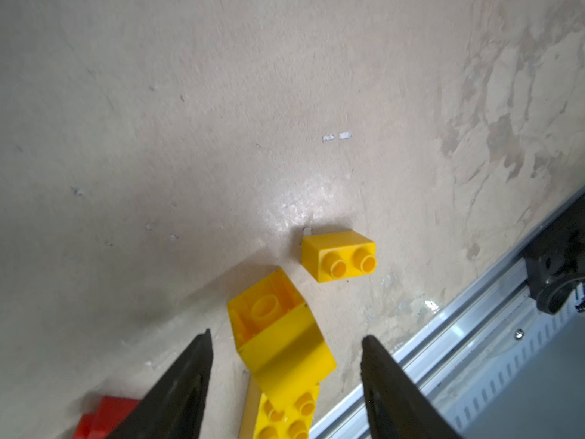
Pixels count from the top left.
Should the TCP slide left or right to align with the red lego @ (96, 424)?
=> left
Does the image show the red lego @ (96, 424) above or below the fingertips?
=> below
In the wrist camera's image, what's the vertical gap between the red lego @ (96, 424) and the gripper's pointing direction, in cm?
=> down: 3.2 cm
